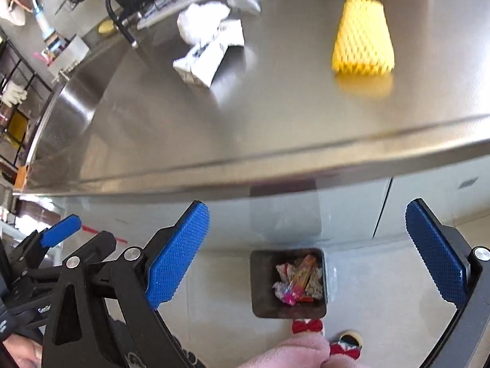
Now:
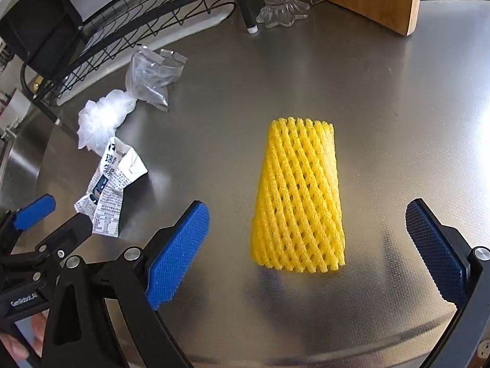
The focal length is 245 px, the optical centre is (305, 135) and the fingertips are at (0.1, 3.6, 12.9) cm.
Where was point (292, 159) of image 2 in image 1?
[360, 16]
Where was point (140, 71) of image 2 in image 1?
out of view
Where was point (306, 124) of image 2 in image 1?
[367, 0]
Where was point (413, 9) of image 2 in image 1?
out of view
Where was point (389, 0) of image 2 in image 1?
out of view
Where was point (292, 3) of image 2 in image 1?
out of view
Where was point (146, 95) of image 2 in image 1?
[242, 3]
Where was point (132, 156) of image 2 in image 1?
[235, 29]
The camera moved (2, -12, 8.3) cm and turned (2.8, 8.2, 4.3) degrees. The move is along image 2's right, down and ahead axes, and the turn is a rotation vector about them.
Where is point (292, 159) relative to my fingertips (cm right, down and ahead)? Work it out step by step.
Match in image 1: (360, 16)
Lens distortion: too large to triangulate
Depth by eye ≈ 13.9 cm
Right of the camera = (x - centre x) * depth / focal length = (292 - 305) * 13.9 / 245 = -0.7 cm
Down from the camera = (y - centre y) * depth / focal length = (159 - 135) * 13.9 / 245 = 1.4 cm
From the fingertips = (right, down, depth) - fingertips = (-0.7, 1.4, 13.9) - (0.1, 3.6, 12.9) = (-0.8, -2.2, 1.0) cm
Would the fingertips close on that exact spot? no
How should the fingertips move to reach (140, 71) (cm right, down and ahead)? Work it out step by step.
Match in image 1: out of view, so can't triangulate
Depth by eye ≈ 20.2 cm
Right of the camera ≈ -16.8 cm
Down from the camera ≈ -6.5 cm
From the fingertips = (right, down, depth) - fingertips = (-16.8, -6.5, 20.2) - (0.1, 3.6, 12.9) = (-16.9, -10.1, 7.3) cm
Would the fingertips close on that exact spot? no
